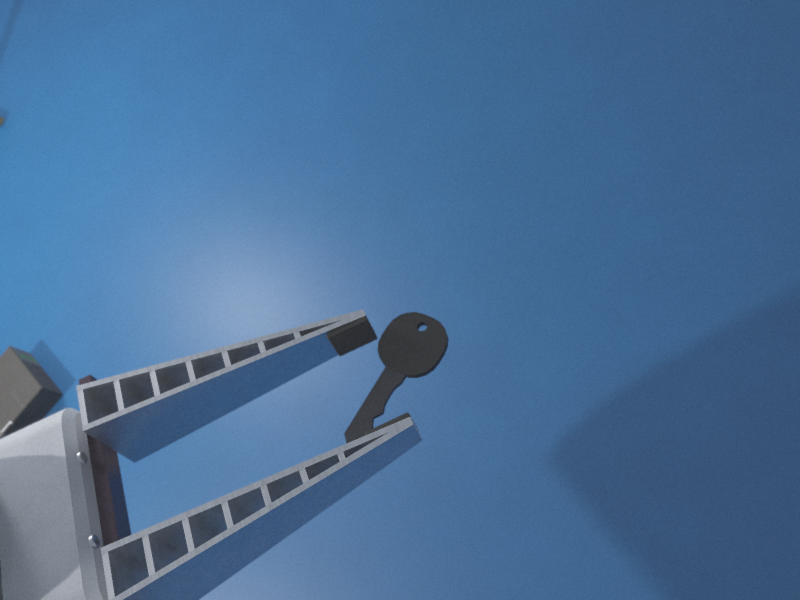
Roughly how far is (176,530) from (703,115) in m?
0.52

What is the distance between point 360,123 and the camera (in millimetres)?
719

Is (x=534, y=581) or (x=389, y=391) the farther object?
(x=534, y=581)

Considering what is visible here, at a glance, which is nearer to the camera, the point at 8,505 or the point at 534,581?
the point at 8,505

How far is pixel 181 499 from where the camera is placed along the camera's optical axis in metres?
0.64

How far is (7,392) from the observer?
0.72 metres

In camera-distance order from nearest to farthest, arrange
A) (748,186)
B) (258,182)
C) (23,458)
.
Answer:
1. (23,458)
2. (748,186)
3. (258,182)

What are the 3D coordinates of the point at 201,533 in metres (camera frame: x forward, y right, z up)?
(0.262, -0.070, -0.082)

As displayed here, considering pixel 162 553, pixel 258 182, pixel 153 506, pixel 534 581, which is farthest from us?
pixel 258 182

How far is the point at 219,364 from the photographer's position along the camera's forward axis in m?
0.30

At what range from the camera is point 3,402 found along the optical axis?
0.71 metres

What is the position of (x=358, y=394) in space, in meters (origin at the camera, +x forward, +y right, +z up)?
(0.618, -0.034, -0.078)

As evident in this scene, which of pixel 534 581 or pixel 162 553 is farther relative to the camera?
pixel 534 581

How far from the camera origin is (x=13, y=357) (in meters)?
0.73

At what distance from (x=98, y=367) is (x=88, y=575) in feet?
1.66

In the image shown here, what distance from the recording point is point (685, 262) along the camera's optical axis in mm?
562

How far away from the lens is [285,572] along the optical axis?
1.921 feet

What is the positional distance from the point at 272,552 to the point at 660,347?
34.0 centimetres

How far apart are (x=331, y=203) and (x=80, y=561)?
1.569 ft

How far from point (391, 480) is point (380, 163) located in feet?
0.95

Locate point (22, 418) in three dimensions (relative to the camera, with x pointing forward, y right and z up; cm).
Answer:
(70.8, -35.8, -11.2)

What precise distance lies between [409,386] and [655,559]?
0.722ft

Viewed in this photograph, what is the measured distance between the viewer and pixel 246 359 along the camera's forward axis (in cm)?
28.8
